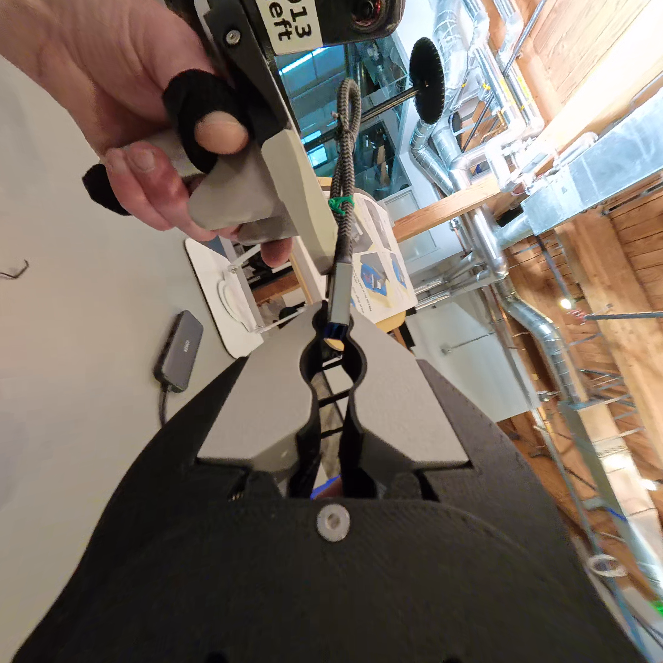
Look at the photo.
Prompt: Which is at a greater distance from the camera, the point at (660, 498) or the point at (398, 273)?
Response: The point at (660, 498).

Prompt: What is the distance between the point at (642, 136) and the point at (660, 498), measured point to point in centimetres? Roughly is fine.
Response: 425 cm.

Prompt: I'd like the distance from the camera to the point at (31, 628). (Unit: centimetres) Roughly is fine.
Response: 15 cm.

